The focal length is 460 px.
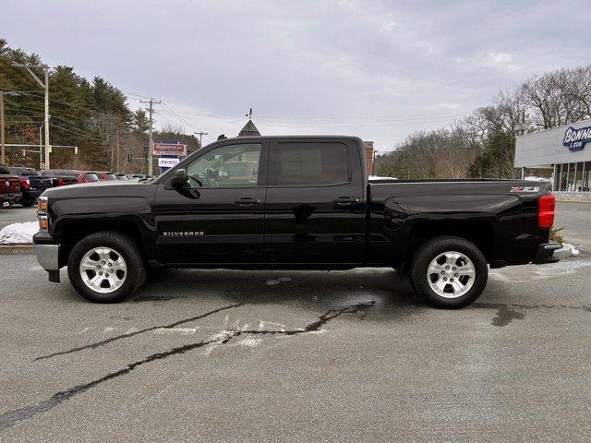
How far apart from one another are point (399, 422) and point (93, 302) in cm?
386

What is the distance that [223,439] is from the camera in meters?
2.66

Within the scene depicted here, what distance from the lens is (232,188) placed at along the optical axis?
16.8ft

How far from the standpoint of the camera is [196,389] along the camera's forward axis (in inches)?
128

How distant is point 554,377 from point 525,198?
2.17 meters

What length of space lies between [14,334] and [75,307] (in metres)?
0.86

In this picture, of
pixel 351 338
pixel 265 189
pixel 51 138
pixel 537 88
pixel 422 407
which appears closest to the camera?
pixel 422 407

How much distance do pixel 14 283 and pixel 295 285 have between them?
12.6ft

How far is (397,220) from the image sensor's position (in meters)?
5.06

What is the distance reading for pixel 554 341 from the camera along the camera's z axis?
13.9 ft

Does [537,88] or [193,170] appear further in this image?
[537,88]

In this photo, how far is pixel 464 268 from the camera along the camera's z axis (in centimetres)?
509

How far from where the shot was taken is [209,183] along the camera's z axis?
5.17m

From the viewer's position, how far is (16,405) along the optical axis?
301 cm

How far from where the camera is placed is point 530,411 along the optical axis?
9.80ft

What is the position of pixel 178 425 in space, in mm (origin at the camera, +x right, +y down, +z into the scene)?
(-714, 1251, 2801)

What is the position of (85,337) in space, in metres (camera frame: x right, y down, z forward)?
(-1.95, 1.08, 4.25)

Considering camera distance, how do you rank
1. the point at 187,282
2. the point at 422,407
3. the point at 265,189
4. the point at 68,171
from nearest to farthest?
1. the point at 422,407
2. the point at 265,189
3. the point at 187,282
4. the point at 68,171

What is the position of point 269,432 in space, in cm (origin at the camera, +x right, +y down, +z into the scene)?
(-16, 126, 274)

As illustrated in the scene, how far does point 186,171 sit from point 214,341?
1.96 metres

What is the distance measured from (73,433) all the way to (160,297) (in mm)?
2913

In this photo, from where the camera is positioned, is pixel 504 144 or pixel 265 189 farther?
pixel 504 144
